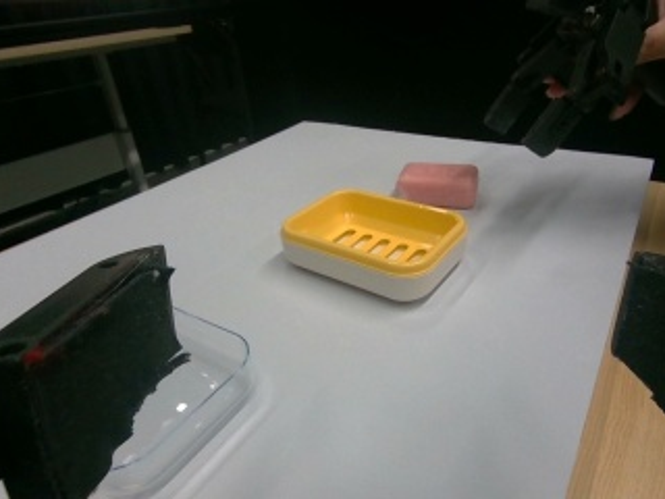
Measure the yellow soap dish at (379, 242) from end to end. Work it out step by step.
Real span ≈ 13.5 cm
Opposite edges: (286, 221), (455, 263)
Span in the image = √((455 − 286)² + (263 − 221)²) = 174 px
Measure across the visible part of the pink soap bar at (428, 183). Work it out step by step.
Real span ≈ 7.5 cm
Opposite edges: (398, 182), (477, 187)
Span in the image = √((477 − 398)² + (187 − 182)²) = 79 px
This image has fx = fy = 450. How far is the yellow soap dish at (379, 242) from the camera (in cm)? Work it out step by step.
Depth = focal length × real span ÷ span in the image = 450 × 13.5 ÷ 174 = 34.9 cm
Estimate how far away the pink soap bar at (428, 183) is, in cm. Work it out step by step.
Depth = focal length × real span ÷ span in the image = 450 × 7.5 ÷ 79 = 42.7 cm
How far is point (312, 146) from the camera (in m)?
0.637
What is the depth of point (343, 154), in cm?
59.4
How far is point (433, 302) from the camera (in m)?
0.316
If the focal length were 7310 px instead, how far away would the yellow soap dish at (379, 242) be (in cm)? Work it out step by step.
Depth = focal length × real span ÷ span in the image = 7310 × 13.5 ÷ 174 = 567.2 cm
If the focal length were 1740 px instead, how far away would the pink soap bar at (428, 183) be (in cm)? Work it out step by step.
Depth = focal length × real span ÷ span in the image = 1740 × 7.5 ÷ 79 = 165.2 cm
